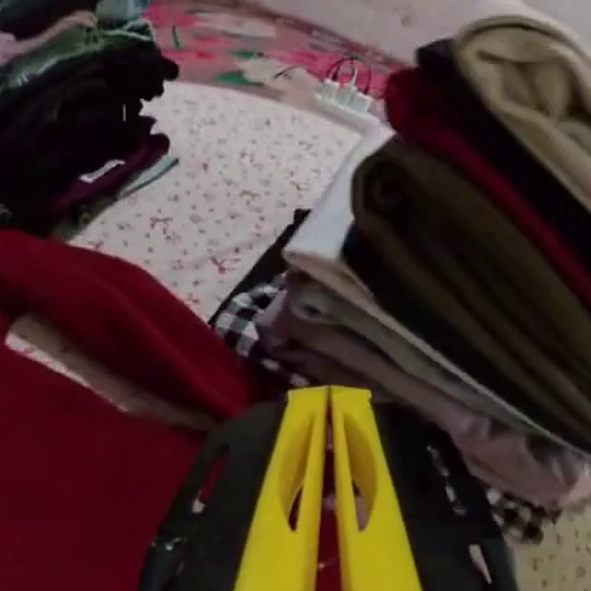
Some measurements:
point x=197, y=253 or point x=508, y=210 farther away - Point x=197, y=253.
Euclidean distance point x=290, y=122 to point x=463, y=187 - 62.0 centimeters.
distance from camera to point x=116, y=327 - 27.8 centimeters.
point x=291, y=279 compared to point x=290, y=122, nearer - Point x=291, y=279.
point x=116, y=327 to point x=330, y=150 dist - 51.1 centimeters.
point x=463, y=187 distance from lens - 16.8 centimeters.
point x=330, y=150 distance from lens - 67.1 centimeters.
